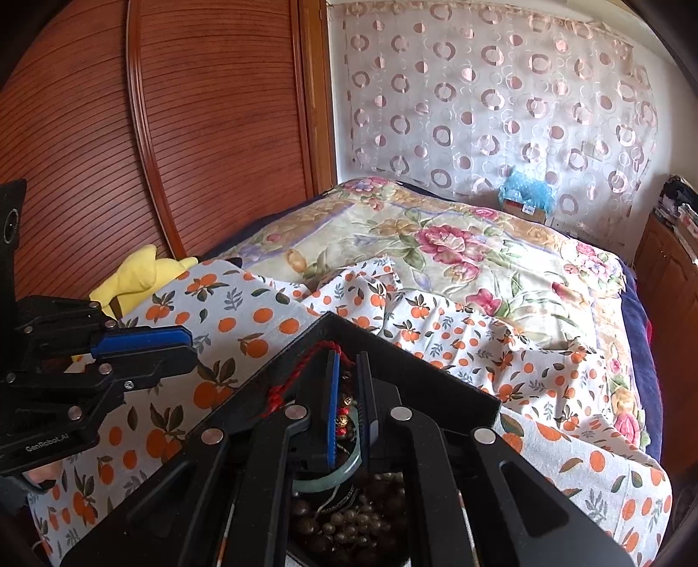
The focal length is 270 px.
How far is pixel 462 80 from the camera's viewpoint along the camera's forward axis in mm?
1187

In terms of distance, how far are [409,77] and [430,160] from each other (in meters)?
0.637

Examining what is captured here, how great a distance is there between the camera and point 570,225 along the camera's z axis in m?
1.279

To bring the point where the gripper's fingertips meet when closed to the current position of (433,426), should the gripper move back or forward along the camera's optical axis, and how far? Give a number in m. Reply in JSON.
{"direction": "back", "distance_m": 0.057}

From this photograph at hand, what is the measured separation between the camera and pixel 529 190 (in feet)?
4.411

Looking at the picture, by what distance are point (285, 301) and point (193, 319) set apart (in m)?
0.111

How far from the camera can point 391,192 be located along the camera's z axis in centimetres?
118.4

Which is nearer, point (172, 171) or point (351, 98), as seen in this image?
point (172, 171)

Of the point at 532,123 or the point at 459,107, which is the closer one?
the point at 532,123

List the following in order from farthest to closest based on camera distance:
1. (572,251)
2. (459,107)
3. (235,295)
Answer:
1. (459,107)
2. (572,251)
3. (235,295)

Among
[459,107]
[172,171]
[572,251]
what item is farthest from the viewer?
[459,107]

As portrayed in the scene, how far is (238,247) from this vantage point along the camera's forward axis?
2.624 feet

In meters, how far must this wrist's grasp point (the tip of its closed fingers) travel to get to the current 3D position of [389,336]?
0.455

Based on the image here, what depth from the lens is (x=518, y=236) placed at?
0.904 m

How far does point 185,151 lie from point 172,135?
0.077 metres

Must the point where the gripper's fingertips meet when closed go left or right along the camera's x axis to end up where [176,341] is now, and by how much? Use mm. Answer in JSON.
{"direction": "left", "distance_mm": 90}

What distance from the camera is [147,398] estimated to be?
189 mm

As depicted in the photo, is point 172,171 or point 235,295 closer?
point 235,295

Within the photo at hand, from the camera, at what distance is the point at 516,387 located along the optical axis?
16.76 inches

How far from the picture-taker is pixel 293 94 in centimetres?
89.6

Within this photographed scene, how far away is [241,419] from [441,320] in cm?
53.4

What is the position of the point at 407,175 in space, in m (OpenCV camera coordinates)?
(0.451, -0.894, 1.865)

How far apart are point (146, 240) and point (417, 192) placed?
1.167 m

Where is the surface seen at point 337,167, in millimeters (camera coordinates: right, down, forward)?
(-87, -1090, 2140)

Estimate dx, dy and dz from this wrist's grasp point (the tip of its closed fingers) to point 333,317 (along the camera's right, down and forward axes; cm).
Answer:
(-1.0, -2.1, 4.9)

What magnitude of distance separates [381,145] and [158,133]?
1.652m

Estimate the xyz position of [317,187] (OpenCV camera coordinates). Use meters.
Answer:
(-0.148, -0.525, 1.245)
